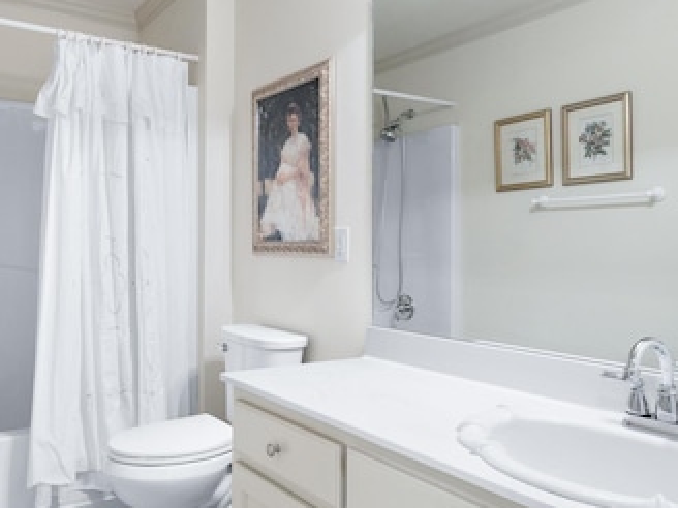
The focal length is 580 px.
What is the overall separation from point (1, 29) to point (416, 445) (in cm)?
295

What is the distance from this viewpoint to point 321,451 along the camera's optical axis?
1.23 m

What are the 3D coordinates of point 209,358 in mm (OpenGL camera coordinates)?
(-599, -473, -2568)

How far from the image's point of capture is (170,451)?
1.81 meters

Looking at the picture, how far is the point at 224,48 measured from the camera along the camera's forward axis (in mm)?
2549

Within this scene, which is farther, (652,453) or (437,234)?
(437,234)

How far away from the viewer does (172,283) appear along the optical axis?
242 centimetres

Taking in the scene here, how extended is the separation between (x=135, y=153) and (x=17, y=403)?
1439 mm

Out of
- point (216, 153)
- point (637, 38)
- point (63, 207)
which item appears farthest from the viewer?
point (216, 153)

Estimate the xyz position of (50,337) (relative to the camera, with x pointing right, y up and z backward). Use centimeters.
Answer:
(-112, -32, -211)

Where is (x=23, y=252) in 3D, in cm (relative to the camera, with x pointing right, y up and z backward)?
(-168, 0, -286)

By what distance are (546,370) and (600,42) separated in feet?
2.50

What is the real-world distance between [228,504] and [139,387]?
0.58 m

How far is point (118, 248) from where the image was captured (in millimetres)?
2259

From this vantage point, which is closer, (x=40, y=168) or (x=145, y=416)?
(x=145, y=416)

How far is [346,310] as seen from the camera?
6.47 feet

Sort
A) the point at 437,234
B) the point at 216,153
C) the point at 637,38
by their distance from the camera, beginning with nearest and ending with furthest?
the point at 637,38 < the point at 437,234 < the point at 216,153

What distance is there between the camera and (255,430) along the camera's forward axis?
144 cm

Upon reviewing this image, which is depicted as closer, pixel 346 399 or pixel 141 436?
pixel 346 399

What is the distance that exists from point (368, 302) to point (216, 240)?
3.14 feet

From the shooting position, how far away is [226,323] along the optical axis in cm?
260

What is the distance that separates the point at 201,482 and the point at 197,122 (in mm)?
1523

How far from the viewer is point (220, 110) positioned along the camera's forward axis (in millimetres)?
2557
